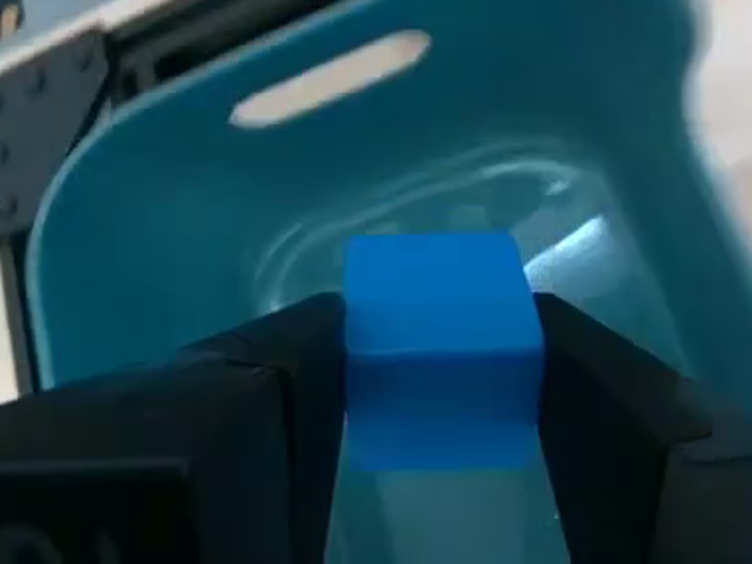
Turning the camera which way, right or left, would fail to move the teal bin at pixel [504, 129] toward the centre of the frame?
left
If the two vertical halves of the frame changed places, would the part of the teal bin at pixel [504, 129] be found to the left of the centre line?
yes
